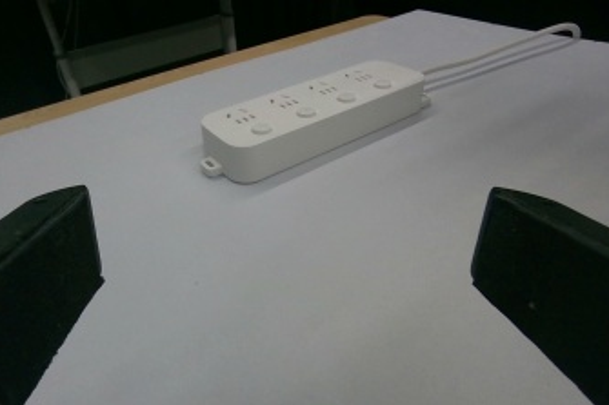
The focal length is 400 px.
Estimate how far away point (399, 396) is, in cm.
16.6
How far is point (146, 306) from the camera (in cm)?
21.5
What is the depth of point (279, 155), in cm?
29.4
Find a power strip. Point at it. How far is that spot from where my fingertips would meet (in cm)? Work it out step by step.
Where the fingertips would meet: at (291, 225), depth: about 11.2 cm
Power strip: at (271, 131), depth: about 29.1 cm
Ahead = object depth - fingertip depth = 29.1 - 11.2 = 17.9 cm
Right of the fingertips: about 0.1 cm
Down from the fingertips: about -6.6 cm
Total distance = sqrt(ahead^2 + right^2 + down^2) = sqrt(17.9^2 + 0.1^2 + (-6.6)^2) = 19.1 cm
